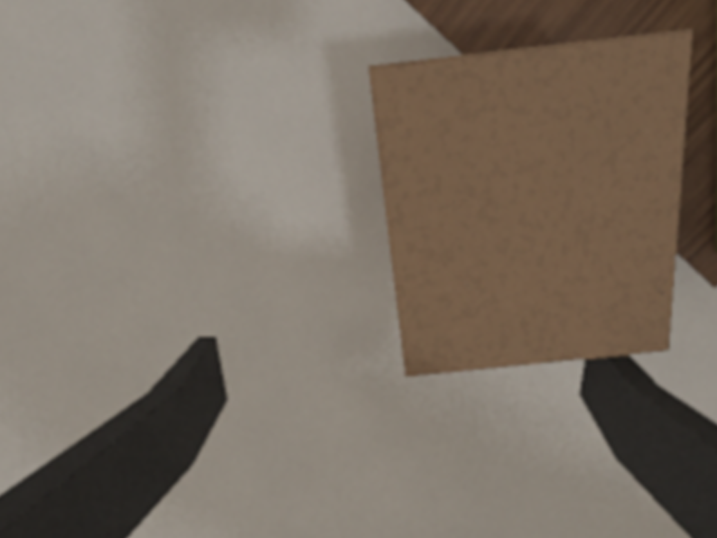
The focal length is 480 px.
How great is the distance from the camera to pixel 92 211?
0.18 m

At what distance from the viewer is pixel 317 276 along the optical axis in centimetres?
17.6

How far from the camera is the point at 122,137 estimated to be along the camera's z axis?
6.60 inches

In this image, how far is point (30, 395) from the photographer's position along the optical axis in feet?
0.66

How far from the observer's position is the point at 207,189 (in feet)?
0.56

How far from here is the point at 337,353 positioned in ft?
0.60

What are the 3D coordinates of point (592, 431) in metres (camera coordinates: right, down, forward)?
(0.096, 0.067, 0.186)

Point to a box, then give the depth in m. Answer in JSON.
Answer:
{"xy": [534, 200], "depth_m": 0.094}

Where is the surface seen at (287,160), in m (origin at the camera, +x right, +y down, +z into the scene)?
(-0.023, -0.036, 0.165)

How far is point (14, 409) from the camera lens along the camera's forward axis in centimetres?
20.2

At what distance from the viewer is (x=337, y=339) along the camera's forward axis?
18.3cm
